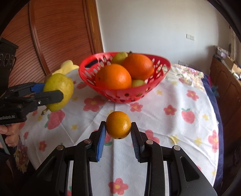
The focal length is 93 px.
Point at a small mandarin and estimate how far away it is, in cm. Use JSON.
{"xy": [118, 124], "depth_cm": 10.2}
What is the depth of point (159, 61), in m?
0.246
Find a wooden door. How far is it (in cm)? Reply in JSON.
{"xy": [60, 30], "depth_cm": 58.2}
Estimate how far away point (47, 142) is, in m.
0.177
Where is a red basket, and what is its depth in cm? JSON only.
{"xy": [124, 94], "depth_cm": 17.7}
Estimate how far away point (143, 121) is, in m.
0.209
